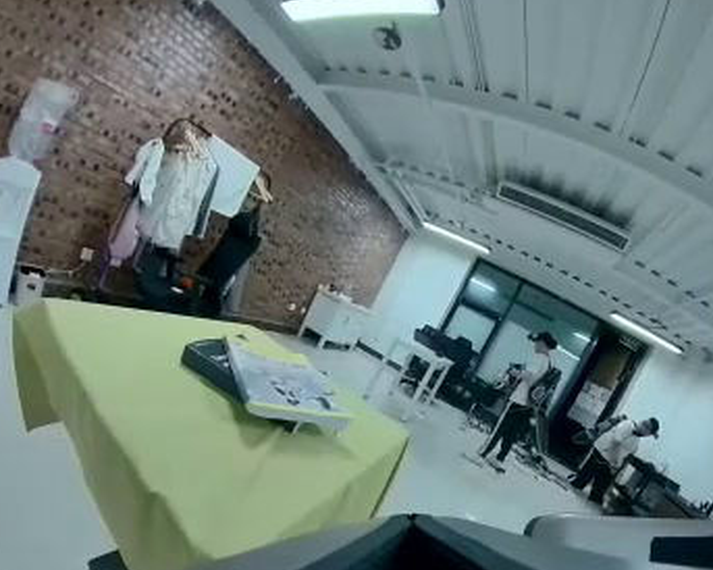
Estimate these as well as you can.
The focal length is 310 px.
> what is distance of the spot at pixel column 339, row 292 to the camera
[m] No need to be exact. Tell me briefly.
Approximately 5.2 m.
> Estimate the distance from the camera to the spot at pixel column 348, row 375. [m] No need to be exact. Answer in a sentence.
The depth is 3.8 m.
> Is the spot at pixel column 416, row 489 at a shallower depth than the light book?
no
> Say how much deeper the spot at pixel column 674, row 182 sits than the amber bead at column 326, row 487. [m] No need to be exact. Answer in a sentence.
I can't answer that: there isn't an amber bead in the photo.
